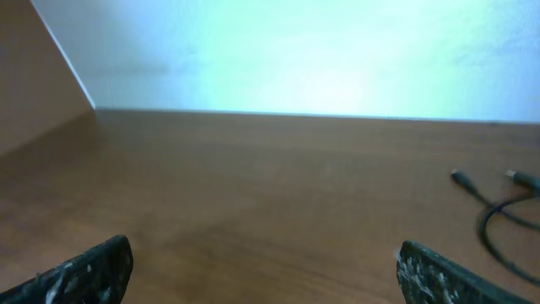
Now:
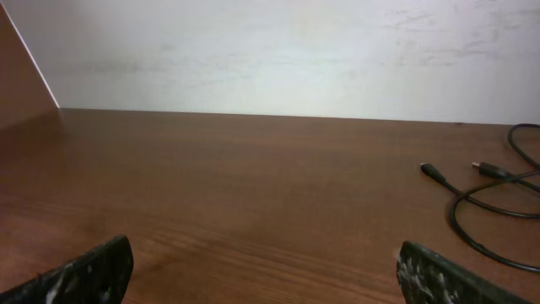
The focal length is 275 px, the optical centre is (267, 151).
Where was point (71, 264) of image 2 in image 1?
on the gripper
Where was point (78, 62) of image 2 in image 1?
[110, 65]
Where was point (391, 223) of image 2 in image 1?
[421, 236]
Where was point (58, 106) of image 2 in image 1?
[94, 108]
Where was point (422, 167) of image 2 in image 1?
[453, 175]
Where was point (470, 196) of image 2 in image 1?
[504, 208]
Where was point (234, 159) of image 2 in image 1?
[265, 164]
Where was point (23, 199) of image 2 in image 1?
[78, 204]
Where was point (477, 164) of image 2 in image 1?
[512, 173]
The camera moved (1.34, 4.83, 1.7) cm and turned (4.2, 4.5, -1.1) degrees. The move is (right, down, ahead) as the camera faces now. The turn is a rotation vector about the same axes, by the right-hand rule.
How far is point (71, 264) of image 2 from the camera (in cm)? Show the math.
In image 1: it moves with the camera, so can't triangulate
Estimated depth ≈ 6.9 cm
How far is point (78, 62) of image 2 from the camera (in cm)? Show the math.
In image 1: (110, 65)
Lens distortion: small
With the camera's turn undone = (110, 65) rotated by (-4.2, -4.5, 1.1) degrees = (85, 80)
Parallax in y = 80 − 62 = 18 px
Pixels from centre = 80 − 151 = -71 px
Depth = (focal length × move down − pixels from centre × move ahead) / parallax = (275 × 4.83 − (-71) × 1.7) / 18 = (1328.25 − (-120.7)) / 18 = 1448.95 / 18 = 80.5 cm
